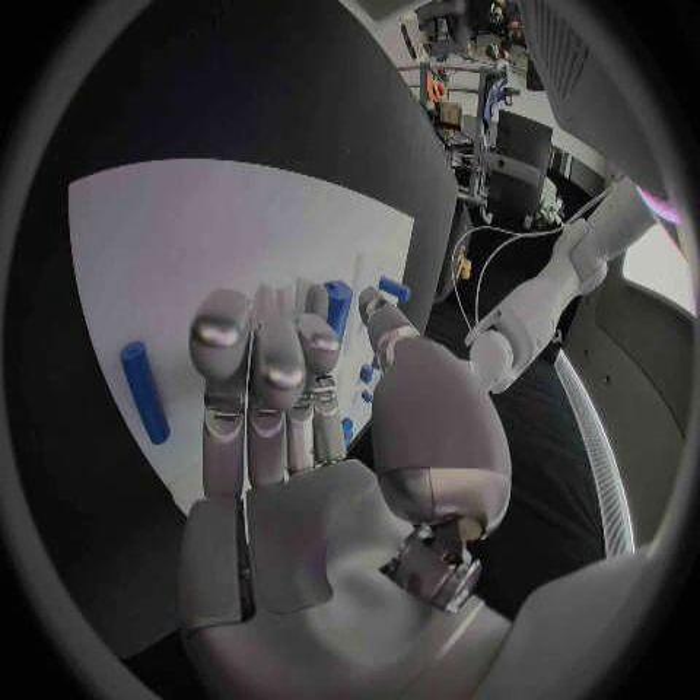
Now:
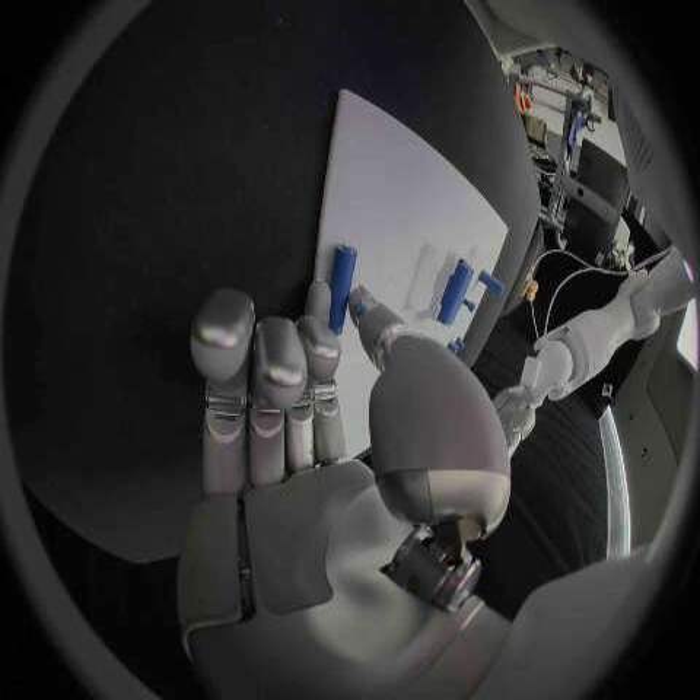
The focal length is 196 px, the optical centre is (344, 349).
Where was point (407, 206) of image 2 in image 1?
[203, 260]
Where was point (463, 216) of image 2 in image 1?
[322, 227]
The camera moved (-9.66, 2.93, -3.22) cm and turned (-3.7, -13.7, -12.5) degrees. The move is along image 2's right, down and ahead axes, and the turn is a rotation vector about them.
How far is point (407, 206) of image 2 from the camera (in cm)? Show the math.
In image 1: (203, 260)
Lens distortion: too large to triangulate
Estimated depth ≈ 13.6 cm
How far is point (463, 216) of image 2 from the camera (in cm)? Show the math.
In image 1: (322, 227)
Lens distortion: too large to triangulate
Estimated depth ≈ 17.7 cm
